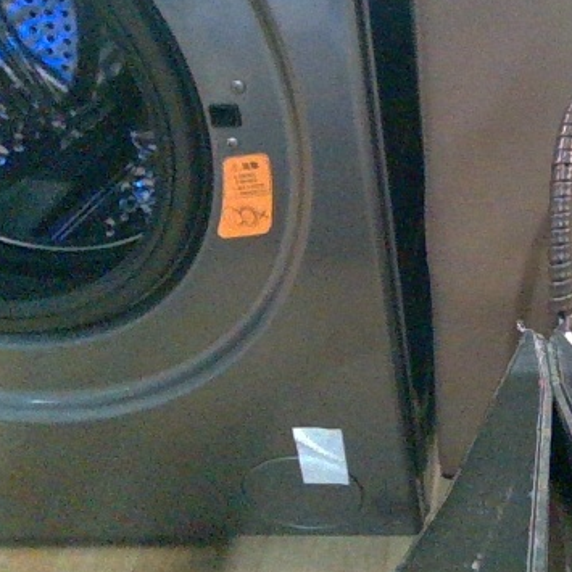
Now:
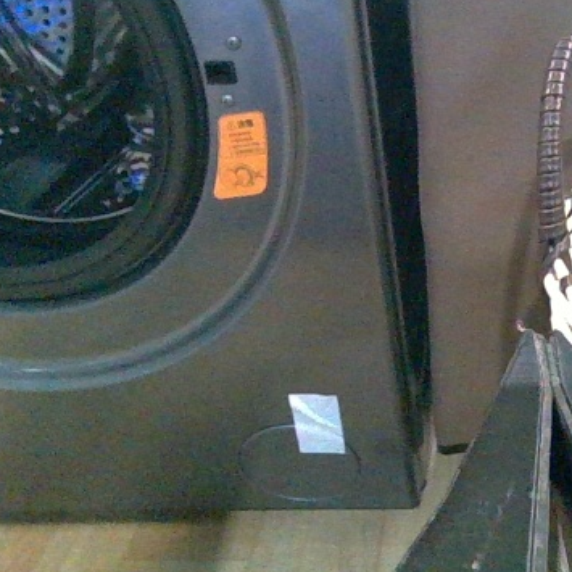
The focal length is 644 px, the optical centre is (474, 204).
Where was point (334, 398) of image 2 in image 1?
[338, 432]
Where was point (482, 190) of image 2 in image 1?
[490, 230]
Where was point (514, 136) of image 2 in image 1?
[523, 177]
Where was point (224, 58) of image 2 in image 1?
[229, 102]
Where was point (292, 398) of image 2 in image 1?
[296, 431]
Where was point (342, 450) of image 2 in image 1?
[345, 481]
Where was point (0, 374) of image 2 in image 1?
[2, 404]
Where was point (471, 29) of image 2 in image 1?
[480, 72]
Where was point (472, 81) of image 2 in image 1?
[481, 123]
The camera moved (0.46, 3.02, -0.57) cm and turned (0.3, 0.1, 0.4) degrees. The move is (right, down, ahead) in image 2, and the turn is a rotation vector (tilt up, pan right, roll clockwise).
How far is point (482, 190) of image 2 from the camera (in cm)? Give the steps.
Same point in image 1: (490, 230)
Lens distortion: small
Without the rotation = (490, 230) rotated by (-0.3, -0.1, -0.4) degrees = (489, 233)
Parallax in y = 233 - 190 = 43 px
Pixels from centre = 233 - 204 = 29 px
Depth = (focal length * move down - pixels from centre * move ahead) / parallax = (644 * 3.02 - 29 * (-0.57)) / 43 = (1944.88 - (-16.53)) / 43 = 1961.41 / 43 = 45.6 cm
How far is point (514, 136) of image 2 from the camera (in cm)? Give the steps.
Same point in image 1: (523, 177)
Lens distortion: small
Without the rotation = (523, 177) rotated by (-0.3, -0.1, -0.4) degrees = (522, 180)
Parallax in y = 180 - 136 = 44 px
Pixels from centre = 180 - 204 = -24 px
Depth = (focal length * move down - pixels from centre * move ahead) / parallax = (644 * 3.02 - (-24) * (-0.57)) / 44 = (1944.88 - 13.68) / 44 = 1931.2 / 44 = 43.9 cm
